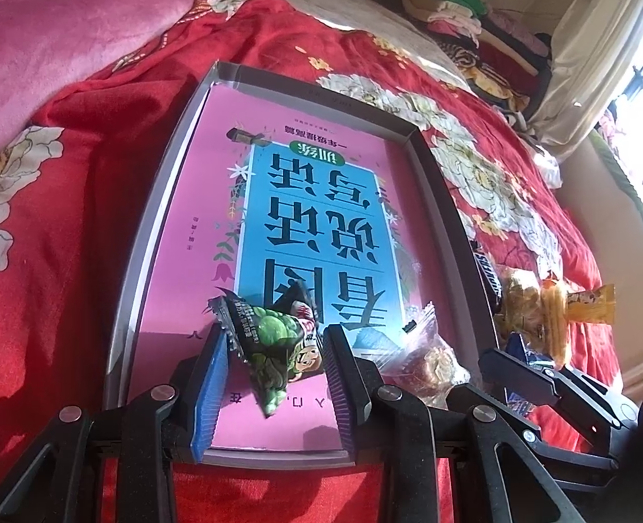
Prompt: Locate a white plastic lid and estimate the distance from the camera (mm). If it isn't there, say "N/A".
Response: N/A

Prompt: tray visible? (yes/no)
Response: Yes

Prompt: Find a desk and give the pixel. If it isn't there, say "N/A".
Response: N/A

Prompt: Give the pixel coordinates of a red bedcover. If it isn't there, say "N/A".
Response: [55, 310]

Prompt: What's the distance to the spot at pixel [448, 239] from the camera position in mm?
Response: 258 mm

Prompt: How far into the scene is the spot at pixel [503, 23], counting from the camera in mm?
Response: 1225 mm

Prompt: Where in the image can you see the glossy book? If it isn't there, say "N/A".
Response: [312, 217]

